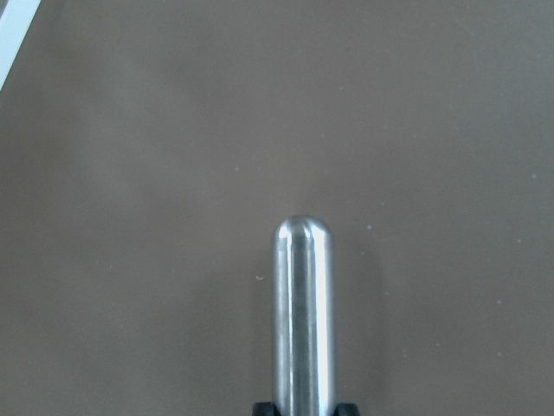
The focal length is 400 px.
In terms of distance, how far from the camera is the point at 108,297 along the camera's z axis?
18.7cm

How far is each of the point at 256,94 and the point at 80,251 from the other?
11.1cm

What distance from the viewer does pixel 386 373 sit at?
0.163m

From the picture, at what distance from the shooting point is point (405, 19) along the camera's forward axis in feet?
0.555

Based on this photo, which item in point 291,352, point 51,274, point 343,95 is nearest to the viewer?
point 291,352

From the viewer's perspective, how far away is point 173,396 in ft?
0.586

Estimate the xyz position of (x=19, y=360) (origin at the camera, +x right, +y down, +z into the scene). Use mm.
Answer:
(-124, 72, 193)

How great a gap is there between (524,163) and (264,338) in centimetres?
12.7

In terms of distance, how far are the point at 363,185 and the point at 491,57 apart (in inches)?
2.83

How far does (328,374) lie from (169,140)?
0.121m

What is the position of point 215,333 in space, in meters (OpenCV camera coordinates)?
(-0.027, 0.054, 0.177)

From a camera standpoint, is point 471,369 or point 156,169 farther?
point 156,169

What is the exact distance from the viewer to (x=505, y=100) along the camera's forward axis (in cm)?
16.1

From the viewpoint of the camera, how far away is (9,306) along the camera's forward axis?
7.70 inches

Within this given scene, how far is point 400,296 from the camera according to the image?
0.164 meters

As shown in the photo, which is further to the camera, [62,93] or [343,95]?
[62,93]

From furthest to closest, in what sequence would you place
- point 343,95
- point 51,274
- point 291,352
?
point 51,274, point 343,95, point 291,352

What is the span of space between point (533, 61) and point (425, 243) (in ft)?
0.275

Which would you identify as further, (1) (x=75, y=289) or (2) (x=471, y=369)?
(1) (x=75, y=289)

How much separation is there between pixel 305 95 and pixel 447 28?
0.064 m

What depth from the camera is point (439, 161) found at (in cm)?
16.4

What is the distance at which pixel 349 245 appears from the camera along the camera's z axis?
6.64 inches

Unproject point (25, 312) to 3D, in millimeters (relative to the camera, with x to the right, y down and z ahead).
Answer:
(-122, 49, 194)
